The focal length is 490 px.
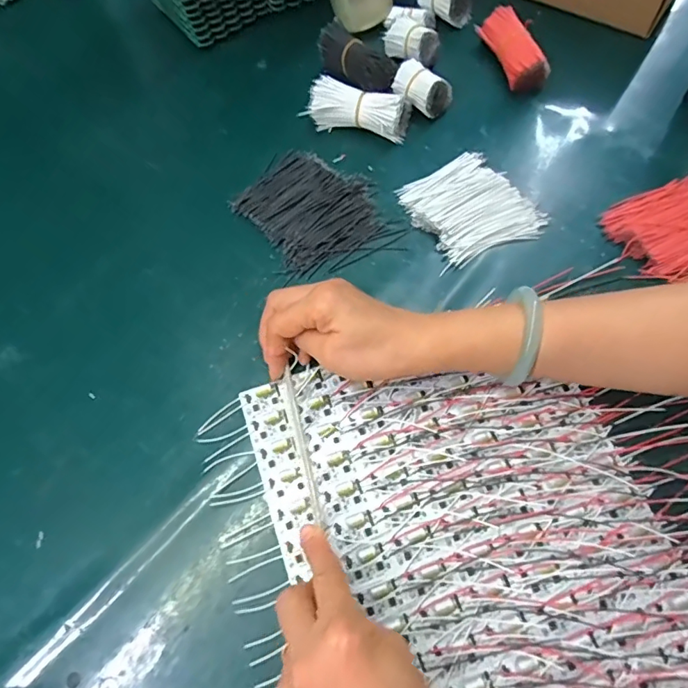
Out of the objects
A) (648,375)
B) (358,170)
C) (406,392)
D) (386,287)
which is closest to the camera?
(648,375)

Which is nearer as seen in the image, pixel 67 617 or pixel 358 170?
pixel 67 617

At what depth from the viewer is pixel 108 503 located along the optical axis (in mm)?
350

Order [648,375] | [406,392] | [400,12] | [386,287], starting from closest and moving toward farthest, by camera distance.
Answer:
[648,375] → [406,392] → [386,287] → [400,12]

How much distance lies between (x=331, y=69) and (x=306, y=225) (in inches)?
7.07

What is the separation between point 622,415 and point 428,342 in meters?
0.155

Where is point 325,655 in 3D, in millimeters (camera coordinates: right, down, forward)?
(-9, 151, 239)

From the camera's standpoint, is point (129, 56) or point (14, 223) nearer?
point (14, 223)

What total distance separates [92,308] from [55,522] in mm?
170

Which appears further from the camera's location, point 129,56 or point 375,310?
point 129,56

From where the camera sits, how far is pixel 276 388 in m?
0.381

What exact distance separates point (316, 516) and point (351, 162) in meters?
0.314

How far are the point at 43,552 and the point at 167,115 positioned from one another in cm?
40.9

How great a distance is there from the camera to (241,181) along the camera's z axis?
461 millimetres

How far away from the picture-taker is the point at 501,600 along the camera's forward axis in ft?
1.026

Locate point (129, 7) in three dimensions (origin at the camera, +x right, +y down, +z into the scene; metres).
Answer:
(-0.247, -0.388, 0.566)

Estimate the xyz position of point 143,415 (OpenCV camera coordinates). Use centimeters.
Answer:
(-15.3, 5.4, 37.5)

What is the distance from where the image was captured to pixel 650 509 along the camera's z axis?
33.2 centimetres

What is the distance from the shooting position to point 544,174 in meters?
0.441

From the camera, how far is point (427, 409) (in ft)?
1.209

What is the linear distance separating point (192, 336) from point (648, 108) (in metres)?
0.480

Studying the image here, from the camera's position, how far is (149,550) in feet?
1.107

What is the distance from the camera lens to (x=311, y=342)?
1.123 ft
